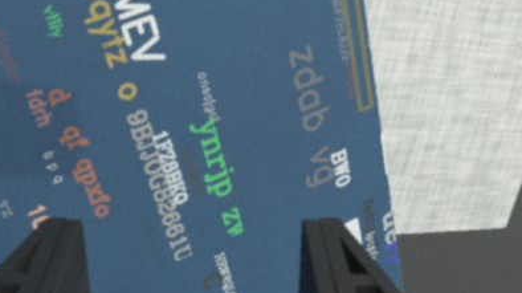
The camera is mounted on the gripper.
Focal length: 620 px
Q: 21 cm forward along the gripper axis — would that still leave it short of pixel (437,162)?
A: No.
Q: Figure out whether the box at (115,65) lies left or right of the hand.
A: Left.
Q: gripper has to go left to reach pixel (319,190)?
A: No.
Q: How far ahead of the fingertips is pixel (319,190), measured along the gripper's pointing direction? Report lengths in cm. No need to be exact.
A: 4 cm.
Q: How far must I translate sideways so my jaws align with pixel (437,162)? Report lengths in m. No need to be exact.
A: Right by 0.08 m.
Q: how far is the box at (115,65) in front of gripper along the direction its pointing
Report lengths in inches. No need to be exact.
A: 1 in.
